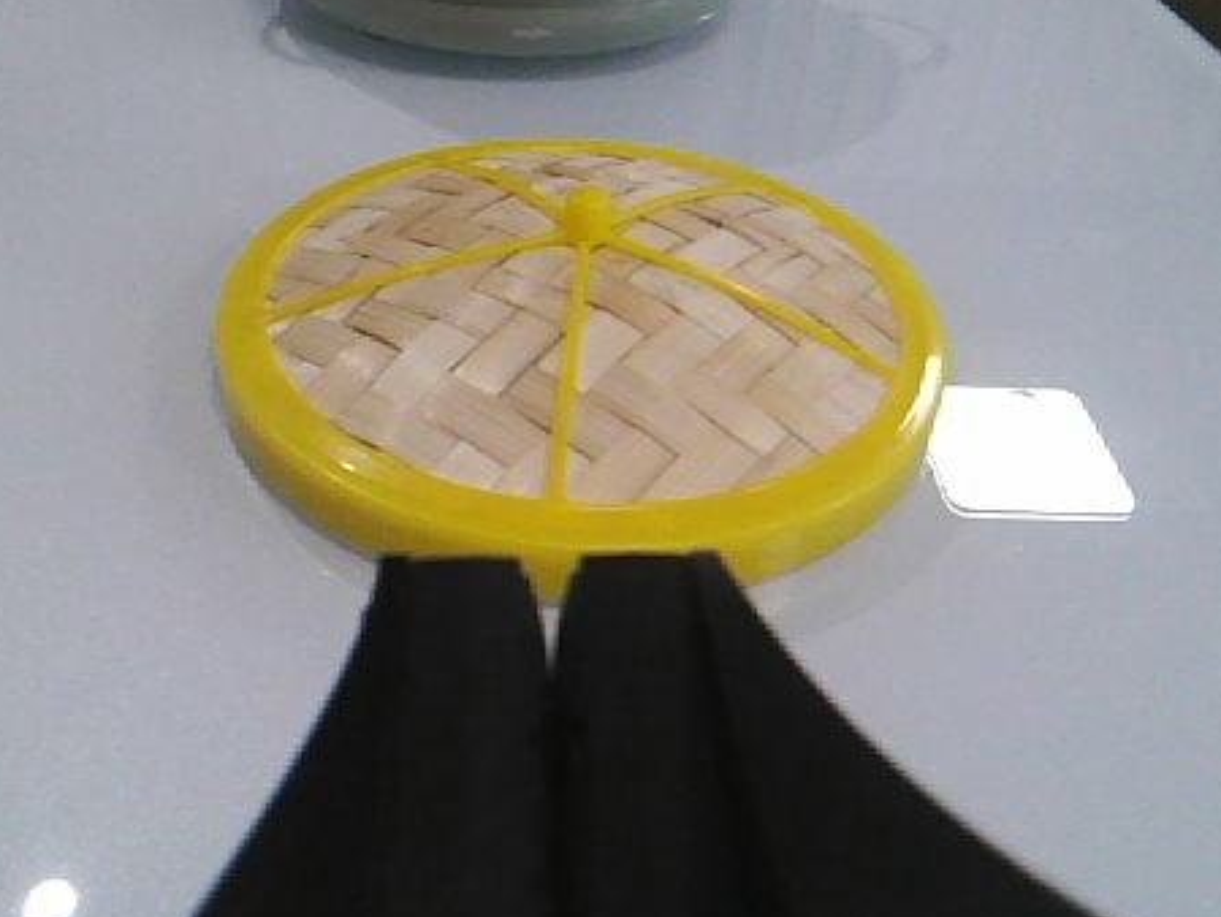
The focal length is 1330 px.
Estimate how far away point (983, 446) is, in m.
0.391
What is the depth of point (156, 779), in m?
0.281
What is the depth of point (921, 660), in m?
0.320
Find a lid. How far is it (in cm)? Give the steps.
Location: (549, 354)
Endpoints: (221, 368), (942, 368)
Size in pixels = 942 − 221 = 721 px
True size ≈ 20.5 cm
Depth = focal length × true size ÷ size in pixels = 1330 × 20.5 ÷ 721 = 37.8 cm
